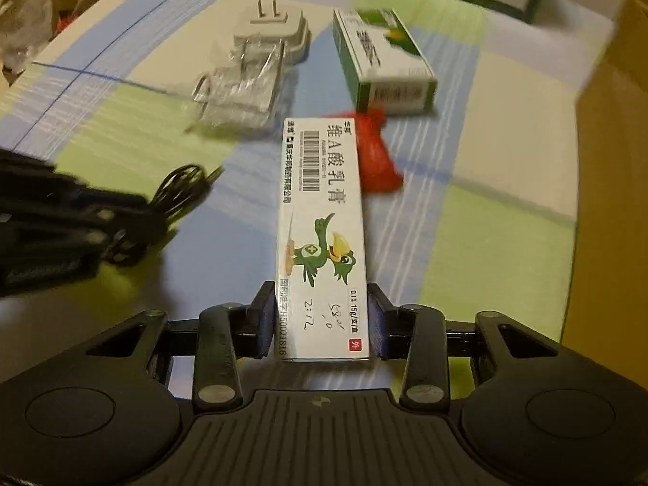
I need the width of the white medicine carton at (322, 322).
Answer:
Maybe 0.036 m.
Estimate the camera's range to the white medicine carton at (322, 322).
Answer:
Looks like 0.132 m.
